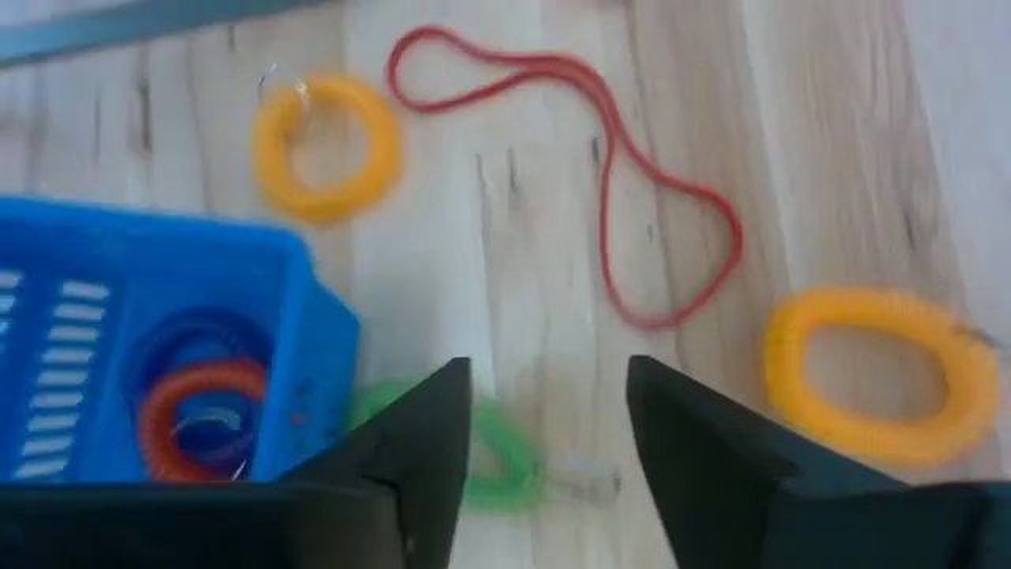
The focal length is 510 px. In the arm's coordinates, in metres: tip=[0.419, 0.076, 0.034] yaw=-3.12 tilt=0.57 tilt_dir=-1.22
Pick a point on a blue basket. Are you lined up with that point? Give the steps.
Blue basket: at (106, 271)
Where the gripper would land: (573, 380)
Offset right in the picture ≈ -0.147 m
Offset up in the picture ≈ 0.035 m
Picture right, in the arm's axes = (cos(yaw), sin(yaw)) = (cos(-3.12), sin(-3.12)) = (-1.000, -0.022)
Picture up, in the arm's axes = (-sin(yaw), cos(yaw)) = (0.022, -1.000)
Move = offset right * picture right + offset up * picture up = -0.147 * (-1.000, -0.022) + 0.035 * (0.022, -1.000) = (0.148, -0.032) m
Target = tip + move = (0.419, 0.076) + (0.148, -0.032) = (0.567, 0.044) m
Length of the move = sqrt(0.148^2 + (-0.032)^2) = 0.151 m
Lined up (within 0.02 m)? 0.151 >= 0.02, so no
